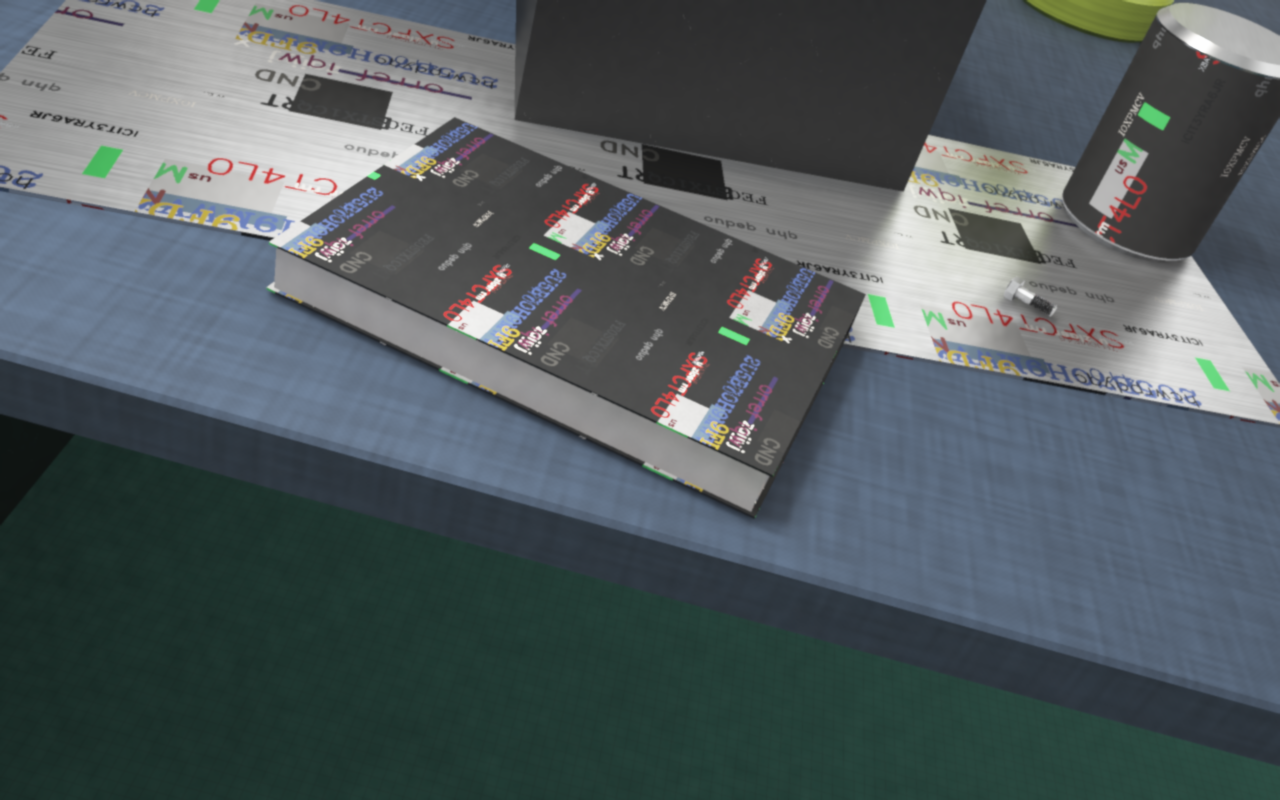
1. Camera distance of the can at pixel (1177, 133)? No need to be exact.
About 571 mm from the camera.
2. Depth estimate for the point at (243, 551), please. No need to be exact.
Maybe 1314 mm.
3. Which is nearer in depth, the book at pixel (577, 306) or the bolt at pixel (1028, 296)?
Looks like the book.
